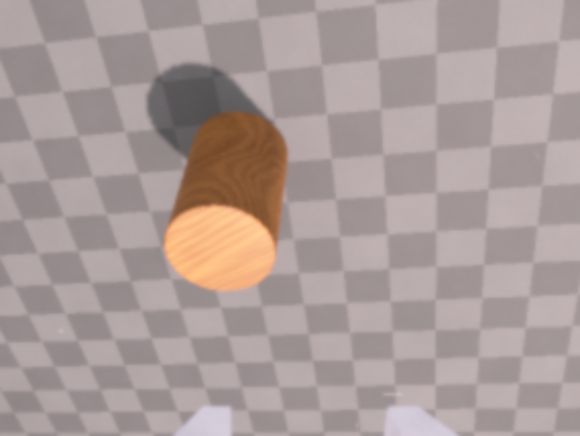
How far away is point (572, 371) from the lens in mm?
324

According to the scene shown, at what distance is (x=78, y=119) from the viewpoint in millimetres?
261

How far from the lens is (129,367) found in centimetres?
34.4

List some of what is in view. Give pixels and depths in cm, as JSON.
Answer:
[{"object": "cylinder", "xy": [228, 202], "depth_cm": 21.6}]

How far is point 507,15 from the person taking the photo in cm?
23.0

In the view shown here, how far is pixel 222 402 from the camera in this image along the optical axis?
35.5 centimetres

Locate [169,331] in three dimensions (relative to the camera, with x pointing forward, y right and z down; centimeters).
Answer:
(32.6, -5.3, 5.0)

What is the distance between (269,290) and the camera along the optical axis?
1.005ft

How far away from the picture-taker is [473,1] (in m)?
0.228

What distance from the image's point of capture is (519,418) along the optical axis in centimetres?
34.6
